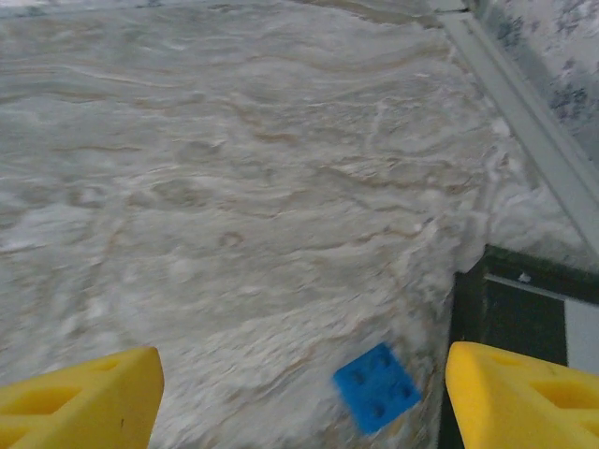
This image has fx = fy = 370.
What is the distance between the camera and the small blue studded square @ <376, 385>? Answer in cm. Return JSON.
{"answer_cm": 17.6}
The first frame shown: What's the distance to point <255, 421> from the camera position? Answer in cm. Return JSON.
{"answer_cm": 18.6}
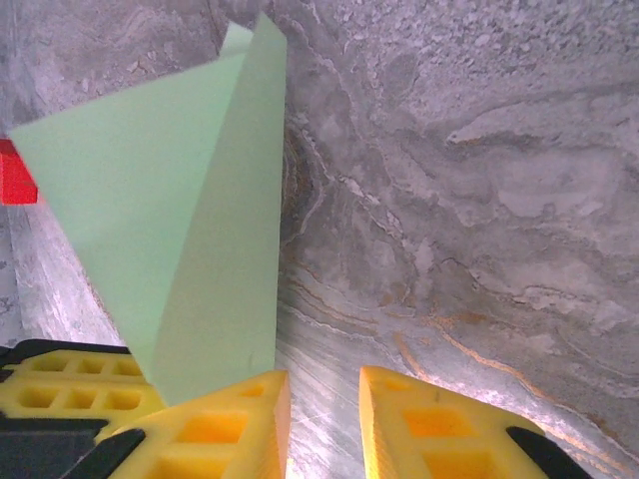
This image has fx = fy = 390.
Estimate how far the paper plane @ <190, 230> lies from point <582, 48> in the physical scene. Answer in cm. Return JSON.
{"answer_cm": 10.7}
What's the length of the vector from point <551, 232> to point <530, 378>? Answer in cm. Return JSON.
{"answer_cm": 3.7}
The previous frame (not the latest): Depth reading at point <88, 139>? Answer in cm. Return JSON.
{"answer_cm": 27.1}
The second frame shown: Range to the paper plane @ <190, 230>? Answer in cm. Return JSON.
{"answer_cm": 11.6}
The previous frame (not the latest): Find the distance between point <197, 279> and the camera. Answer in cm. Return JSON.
{"answer_cm": 22.1}
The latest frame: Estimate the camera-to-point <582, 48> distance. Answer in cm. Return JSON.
{"answer_cm": 8.1}
